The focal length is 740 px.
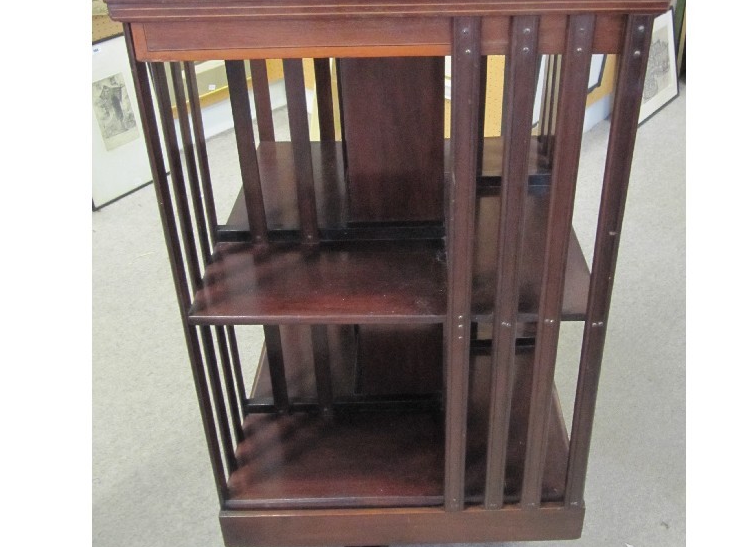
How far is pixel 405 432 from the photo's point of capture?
1.34 meters

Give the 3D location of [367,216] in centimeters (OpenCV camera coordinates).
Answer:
(1, -9, 122)

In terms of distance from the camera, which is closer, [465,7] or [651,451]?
[465,7]

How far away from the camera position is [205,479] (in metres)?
1.61

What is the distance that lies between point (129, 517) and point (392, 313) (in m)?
0.85

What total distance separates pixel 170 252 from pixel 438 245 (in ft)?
1.34

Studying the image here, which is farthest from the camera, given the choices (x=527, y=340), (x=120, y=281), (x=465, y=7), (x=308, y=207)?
(x=120, y=281)

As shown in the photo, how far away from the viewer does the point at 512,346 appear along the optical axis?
1.05m

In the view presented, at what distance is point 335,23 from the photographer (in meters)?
0.84

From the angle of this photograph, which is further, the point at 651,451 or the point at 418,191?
the point at 651,451

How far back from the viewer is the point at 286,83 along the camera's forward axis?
111 cm

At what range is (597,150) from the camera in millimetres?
2766

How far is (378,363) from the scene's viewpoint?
58.0 inches

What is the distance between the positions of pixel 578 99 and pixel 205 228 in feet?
2.08

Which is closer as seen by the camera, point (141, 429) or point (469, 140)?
point (469, 140)

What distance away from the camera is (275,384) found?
1.35m

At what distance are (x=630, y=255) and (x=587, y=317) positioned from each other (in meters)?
1.32

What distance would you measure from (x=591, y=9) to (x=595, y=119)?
7.51ft

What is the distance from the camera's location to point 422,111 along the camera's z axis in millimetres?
1174

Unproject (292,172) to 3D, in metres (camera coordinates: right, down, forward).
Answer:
(-0.13, -0.19, 1.37)

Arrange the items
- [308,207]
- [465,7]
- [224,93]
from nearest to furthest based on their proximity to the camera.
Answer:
[465,7], [308,207], [224,93]

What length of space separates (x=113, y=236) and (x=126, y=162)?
13.6 inches

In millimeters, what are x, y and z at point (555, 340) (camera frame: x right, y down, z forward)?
(270, 95, 1047)
